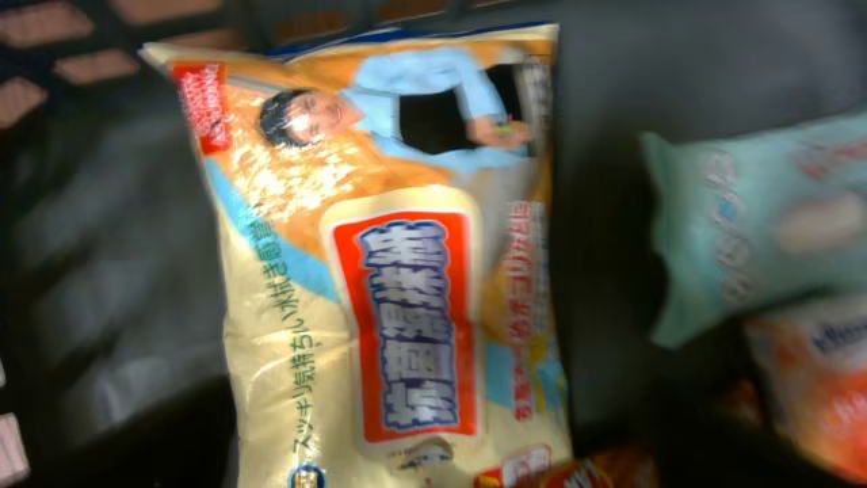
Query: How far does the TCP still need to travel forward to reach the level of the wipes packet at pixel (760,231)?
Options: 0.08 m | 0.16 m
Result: 0.08 m
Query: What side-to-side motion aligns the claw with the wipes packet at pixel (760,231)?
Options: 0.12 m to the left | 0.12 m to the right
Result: 0.12 m to the right
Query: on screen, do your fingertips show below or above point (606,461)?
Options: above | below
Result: above
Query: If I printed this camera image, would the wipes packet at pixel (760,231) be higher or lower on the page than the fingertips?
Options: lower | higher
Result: higher
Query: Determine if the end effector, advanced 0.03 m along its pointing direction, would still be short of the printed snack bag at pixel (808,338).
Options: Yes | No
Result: Yes
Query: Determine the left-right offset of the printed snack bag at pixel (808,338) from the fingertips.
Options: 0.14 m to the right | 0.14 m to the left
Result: 0.14 m to the right
